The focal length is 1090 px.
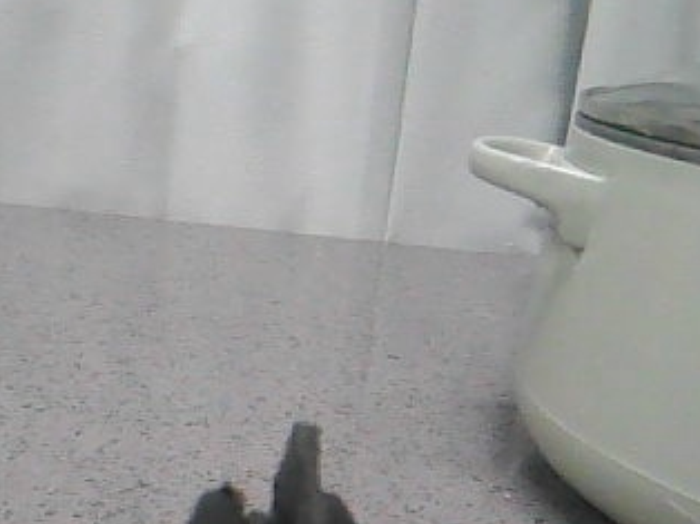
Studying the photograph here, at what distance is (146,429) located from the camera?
41.8cm

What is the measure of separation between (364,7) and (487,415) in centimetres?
36.5

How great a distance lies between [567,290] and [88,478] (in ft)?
0.57

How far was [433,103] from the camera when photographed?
0.77 m

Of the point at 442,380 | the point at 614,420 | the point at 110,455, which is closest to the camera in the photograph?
the point at 614,420

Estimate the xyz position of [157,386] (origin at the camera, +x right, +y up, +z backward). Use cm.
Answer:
(-8.2, -5.3, -46.1)

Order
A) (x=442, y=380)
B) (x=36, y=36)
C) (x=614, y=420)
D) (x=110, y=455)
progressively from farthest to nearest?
1. (x=36, y=36)
2. (x=442, y=380)
3. (x=110, y=455)
4. (x=614, y=420)

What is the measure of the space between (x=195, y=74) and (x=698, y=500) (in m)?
0.52

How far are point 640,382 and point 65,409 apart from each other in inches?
8.74

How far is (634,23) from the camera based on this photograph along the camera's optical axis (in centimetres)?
75.4

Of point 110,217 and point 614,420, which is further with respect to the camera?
point 110,217

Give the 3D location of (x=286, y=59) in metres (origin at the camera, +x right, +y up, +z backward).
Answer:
(-0.044, 0.139, -0.759)

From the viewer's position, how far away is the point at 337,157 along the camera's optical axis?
0.78 meters

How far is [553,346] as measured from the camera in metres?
0.38

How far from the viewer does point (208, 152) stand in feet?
2.54

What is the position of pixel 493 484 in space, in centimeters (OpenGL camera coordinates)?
(5.3, -8.3, -40.5)

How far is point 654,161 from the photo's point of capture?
0.34 meters

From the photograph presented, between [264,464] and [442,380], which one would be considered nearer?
[264,464]

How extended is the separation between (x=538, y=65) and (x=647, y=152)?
17.22 inches

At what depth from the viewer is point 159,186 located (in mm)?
778

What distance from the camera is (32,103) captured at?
754 millimetres

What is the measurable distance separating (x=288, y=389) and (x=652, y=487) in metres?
0.19
